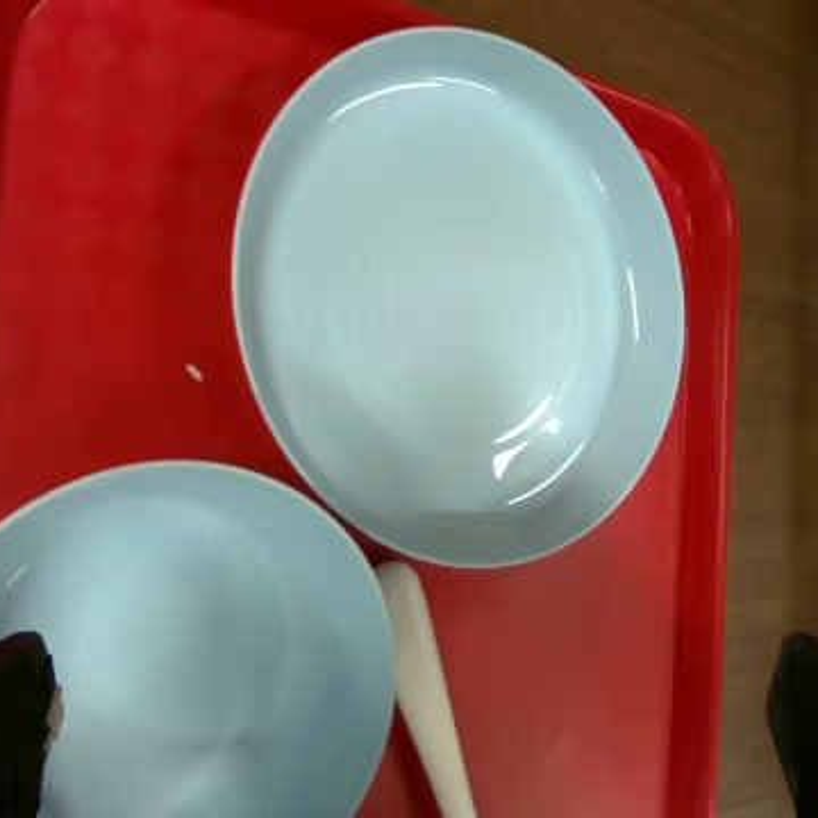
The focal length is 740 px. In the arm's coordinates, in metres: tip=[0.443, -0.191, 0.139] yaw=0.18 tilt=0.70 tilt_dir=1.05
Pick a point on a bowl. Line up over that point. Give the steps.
Bowl: at (182, 576)
Where the gripper would land: (186, 545)
Error right in the image ≈ 0.000 m
Error up in the image ≈ -0.009 m
Image right, in the arm's axes = (cos(yaw), sin(yaw)) = (cos(0.18), sin(0.18)) = (0.984, 0.179)
Image up, in the arm's axes = (-sin(yaw), cos(yaw)) = (-0.179, 0.984)
Move = error right × image right + error up × image up = 0.000 × (0.984, 0.179) + (-0.009) × (-0.179, 0.984) = (0.002, -0.009) m
Goal = tip + move = (0.443, -0.191) + (0.002, -0.009) = (0.445, -0.200) m
Distance to move = √(0.002² + (-0.009)²) = 0.009 m
Lined up to begin with (within 0.02 m)? 0.009 < 0.02, so yes
